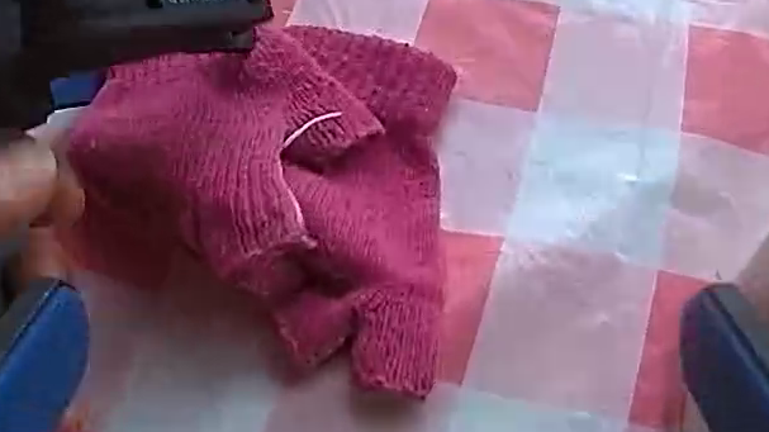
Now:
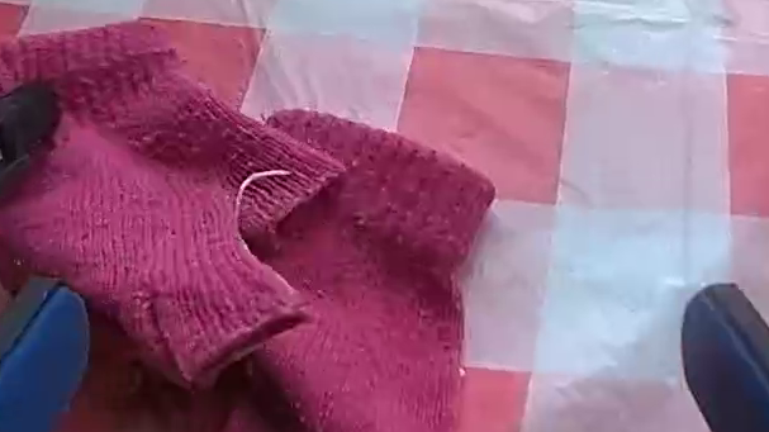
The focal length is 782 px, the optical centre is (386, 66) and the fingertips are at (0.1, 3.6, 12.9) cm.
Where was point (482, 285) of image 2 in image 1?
[472, 170]
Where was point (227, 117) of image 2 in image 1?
[281, 51]
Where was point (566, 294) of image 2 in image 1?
[540, 182]
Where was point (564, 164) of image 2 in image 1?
[547, 83]
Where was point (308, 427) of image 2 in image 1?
[323, 250]
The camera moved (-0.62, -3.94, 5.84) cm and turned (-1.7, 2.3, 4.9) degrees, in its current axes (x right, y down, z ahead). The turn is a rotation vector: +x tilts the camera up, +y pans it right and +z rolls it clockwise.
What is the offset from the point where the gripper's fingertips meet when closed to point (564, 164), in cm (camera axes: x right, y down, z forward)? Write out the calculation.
Same point in image 1: (547, 83)
Lens distortion: small
Corrected for the turn = (547, 83) rotated by (1.7, -2.3, -4.9) degrees = (514, 47)
Shift in y = 47 - 164 = -117 px
Pixels from centre = 47 - 66 = -19 px
Depth = (focal length * move down - pixels from centre * move ahead) / shift = (782 * (-3.94) - (-19) * 5.84) / (-117) = (-3081.08 - (-110.96)) / (-117) = -2970.12 / (-117) = 25.4 cm
Right of the camera: about 5.9 cm
Down from the camera: about 3.3 cm
From the fingertips = (right, down, depth) - fingertips = (5.9, 3.3, 25.4) - (0.1, 3.6, 12.9) = (5.8, -0.3, 12.5) cm
Is that point where the fingertips would close? no
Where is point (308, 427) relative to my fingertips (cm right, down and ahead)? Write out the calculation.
Same point in image 1: (323, 250)
Lens distortion: too large to triangulate
Estimated depth: about 18.4 cm
Right of the camera: about -2.0 cm
Down from the camera: about 9.2 cm
From the fingertips = (right, down, depth) - fingertips = (-2.0, 9.2, 18.4) - (0.1, 3.6, 12.9) = (-2.1, 5.6, 5.5) cm
Is that point where the fingertips would close? no
